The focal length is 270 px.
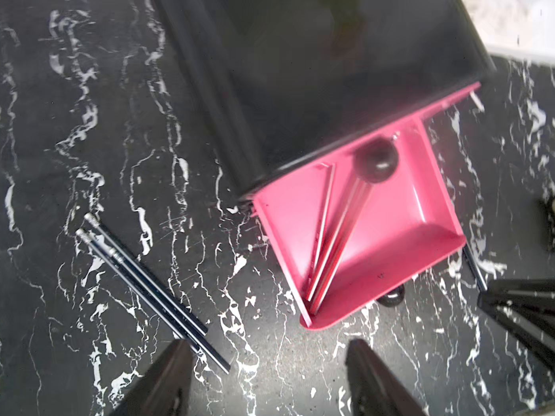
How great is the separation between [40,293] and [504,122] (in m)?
0.62

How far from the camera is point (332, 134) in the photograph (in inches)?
5.97

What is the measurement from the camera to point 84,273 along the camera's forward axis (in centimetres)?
29.7

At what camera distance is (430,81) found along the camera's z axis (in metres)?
0.16

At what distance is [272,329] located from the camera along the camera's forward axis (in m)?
0.32

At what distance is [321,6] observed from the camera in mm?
156

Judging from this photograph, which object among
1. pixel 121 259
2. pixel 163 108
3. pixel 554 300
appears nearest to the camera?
pixel 554 300

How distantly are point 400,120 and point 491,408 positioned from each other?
15.13 inches

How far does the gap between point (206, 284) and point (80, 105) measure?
0.25 meters

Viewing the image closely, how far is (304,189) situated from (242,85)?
0.421 ft

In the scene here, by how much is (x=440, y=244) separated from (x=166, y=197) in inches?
11.71

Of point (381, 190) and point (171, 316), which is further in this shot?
point (171, 316)

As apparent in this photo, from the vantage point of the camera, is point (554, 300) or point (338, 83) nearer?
point (338, 83)

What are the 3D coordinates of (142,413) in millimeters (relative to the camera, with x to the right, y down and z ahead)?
(-34, 49, 67)

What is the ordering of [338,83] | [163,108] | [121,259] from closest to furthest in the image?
[338,83]
[121,259]
[163,108]

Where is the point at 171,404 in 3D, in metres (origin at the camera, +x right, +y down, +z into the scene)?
(-0.034, 0.059, 0.085)

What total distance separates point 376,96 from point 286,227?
13.5cm

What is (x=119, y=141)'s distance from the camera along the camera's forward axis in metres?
0.31

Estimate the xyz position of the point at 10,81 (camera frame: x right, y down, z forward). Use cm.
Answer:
(-31.8, -14.1, 30.6)

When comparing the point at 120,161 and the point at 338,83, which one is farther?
the point at 120,161

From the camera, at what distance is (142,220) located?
0.31 meters

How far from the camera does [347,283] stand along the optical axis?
0.875ft

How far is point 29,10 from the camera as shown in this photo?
315 millimetres
